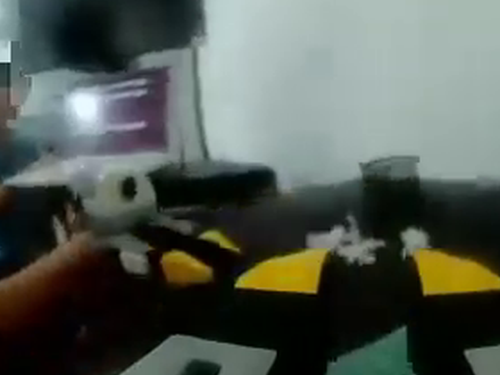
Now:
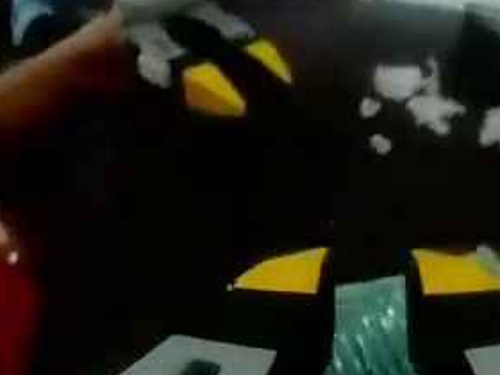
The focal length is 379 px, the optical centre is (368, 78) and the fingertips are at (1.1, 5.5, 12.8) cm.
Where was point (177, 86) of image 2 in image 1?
[156, 270]
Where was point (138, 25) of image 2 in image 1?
[110, 235]
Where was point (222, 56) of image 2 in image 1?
[184, 245]
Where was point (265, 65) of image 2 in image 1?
[220, 245]
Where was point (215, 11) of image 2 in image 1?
[168, 220]
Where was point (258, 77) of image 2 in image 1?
[216, 254]
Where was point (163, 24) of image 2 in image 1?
[131, 232]
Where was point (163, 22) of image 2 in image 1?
[130, 231]
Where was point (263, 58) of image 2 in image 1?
[217, 240]
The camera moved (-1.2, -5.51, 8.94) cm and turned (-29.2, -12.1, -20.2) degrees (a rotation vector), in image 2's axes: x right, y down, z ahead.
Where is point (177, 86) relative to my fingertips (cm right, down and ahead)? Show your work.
Match in image 1: (156, 270)
Lens distortion: too large to triangulate
Depth by eye ≈ 23.1 cm
Right of the camera ≈ -12.8 cm
Down from the camera ≈ 0.6 cm
From the fingertips = (right, down, depth) - fingertips = (-12.8, 0.6, 23.1) - (1.1, 5.5, 12.8) = (-13.9, -4.9, 10.3) cm
Between the fingers? no
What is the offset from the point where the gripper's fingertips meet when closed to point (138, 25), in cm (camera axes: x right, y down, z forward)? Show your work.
Match in image 1: (110, 235)
Lens distortion: too large to triangulate
Depth by eye ≈ 26.0 cm
Right of the camera ≈ -18.3 cm
Down from the camera ≈ -4.2 cm
From the fingertips = (right, down, depth) - fingertips = (-18.3, -4.2, 26.0) - (1.1, 5.5, 12.8) = (-19.4, -9.7, 13.2) cm
Between the fingers? no
